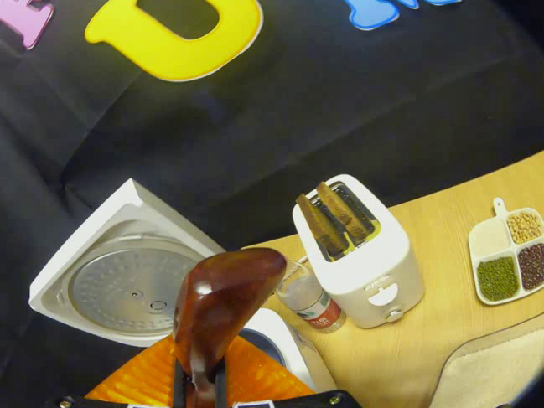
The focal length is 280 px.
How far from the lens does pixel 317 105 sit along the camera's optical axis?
0.478 m

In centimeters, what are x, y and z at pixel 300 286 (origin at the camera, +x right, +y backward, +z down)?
(4.0, -32.3, 11.4)

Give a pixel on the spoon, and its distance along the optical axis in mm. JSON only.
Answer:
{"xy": [215, 305], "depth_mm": 68}

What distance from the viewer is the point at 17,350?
48.1 centimetres

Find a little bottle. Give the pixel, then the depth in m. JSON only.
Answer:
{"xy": [308, 296], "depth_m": 0.328}

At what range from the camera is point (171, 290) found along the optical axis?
0.269 metres

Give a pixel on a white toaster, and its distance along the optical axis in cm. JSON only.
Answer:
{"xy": [359, 250], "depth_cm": 31.2}

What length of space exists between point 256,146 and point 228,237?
0.287 metres

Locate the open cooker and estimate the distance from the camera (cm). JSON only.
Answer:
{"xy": [278, 338], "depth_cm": 27.8}

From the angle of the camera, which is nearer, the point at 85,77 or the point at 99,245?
the point at 99,245

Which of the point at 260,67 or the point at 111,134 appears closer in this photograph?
the point at 260,67

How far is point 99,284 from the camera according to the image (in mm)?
225

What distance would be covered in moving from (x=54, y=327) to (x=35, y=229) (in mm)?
481

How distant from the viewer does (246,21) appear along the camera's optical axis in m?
0.372

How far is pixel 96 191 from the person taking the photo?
62.1cm

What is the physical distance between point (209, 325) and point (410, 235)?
0.480 meters

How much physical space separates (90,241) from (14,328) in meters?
0.916

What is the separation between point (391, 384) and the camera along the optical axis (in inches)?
10.72

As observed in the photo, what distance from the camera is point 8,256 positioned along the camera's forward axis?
54.9 centimetres

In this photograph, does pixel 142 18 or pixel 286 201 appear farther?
pixel 286 201

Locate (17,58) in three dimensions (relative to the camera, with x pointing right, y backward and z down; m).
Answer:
(-0.632, -0.368, -0.491)
